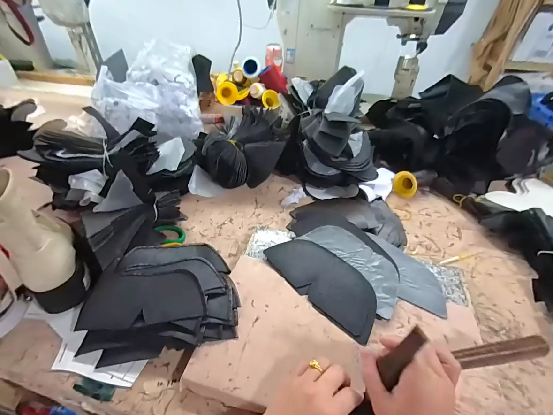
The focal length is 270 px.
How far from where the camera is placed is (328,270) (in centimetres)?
46.3

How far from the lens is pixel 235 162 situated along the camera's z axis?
0.628 metres

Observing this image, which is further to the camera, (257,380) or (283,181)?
(283,181)

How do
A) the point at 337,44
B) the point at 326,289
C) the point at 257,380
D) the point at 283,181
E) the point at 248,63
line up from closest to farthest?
1. the point at 257,380
2. the point at 326,289
3. the point at 283,181
4. the point at 248,63
5. the point at 337,44

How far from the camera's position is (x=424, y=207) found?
25.08 inches

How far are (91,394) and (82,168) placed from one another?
16.08 inches

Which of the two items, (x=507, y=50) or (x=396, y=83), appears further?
(x=507, y=50)

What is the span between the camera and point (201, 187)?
638 millimetres

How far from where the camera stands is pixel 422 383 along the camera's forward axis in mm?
261

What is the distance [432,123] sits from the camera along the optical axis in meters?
0.707

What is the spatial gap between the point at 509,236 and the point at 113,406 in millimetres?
738

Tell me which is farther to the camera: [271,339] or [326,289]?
[326,289]

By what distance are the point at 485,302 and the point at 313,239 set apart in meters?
0.313

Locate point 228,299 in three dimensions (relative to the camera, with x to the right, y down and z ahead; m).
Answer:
(-0.076, 0.143, 0.418)

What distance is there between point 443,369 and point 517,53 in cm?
203.3

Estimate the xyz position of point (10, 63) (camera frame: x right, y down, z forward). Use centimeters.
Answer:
(-106.4, -57.4, 108.2)

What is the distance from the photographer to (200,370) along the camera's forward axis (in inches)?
13.96

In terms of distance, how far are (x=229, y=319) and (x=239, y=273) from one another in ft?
0.290

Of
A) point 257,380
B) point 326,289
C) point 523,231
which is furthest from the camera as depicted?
point 523,231

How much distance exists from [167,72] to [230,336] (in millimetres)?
749

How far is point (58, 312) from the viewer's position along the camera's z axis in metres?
0.415

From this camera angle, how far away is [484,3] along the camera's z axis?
161.2cm

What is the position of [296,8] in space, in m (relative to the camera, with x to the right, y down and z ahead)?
(0.063, -0.642, 0.872)
